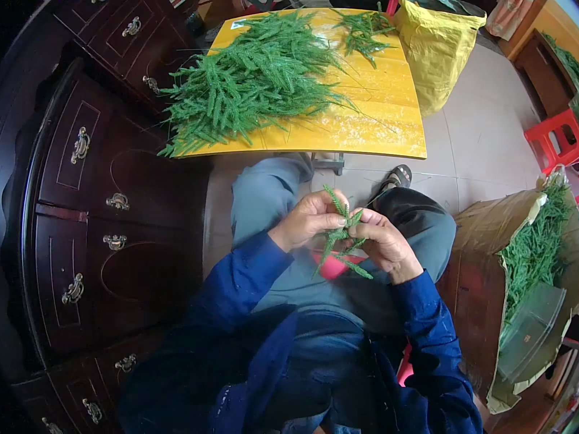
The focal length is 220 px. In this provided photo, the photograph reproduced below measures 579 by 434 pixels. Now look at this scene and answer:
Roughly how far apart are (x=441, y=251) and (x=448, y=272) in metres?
0.294

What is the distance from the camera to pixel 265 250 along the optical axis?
0.377 meters

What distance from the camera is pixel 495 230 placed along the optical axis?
0.413 meters

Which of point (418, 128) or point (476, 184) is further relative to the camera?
point (476, 184)

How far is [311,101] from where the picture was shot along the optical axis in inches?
14.79

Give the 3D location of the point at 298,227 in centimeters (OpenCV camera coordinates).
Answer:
(1.3, 1.6, 33.6)

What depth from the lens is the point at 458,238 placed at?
0.567 metres

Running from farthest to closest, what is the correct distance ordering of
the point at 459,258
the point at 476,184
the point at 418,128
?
the point at 476,184 → the point at 459,258 → the point at 418,128

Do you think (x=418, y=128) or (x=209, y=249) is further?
(x=209, y=249)

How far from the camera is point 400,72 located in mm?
432

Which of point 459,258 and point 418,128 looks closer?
point 418,128

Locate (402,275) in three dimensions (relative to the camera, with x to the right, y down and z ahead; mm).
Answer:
(182, 96, 322)

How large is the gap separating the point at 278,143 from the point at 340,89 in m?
0.199

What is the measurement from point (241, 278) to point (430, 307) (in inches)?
12.78

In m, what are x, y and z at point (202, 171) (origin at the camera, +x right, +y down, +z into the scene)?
(-0.425, -0.218, 1.010)

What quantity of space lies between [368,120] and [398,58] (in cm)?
25.5

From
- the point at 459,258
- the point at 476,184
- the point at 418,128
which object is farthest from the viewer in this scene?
the point at 476,184

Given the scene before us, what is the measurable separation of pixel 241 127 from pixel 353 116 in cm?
23.7

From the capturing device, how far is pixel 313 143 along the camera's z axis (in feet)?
1.442

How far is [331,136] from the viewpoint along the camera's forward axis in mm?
436

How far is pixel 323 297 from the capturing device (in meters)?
0.494

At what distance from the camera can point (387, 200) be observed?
0.706m

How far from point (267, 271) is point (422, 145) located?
1.340 feet
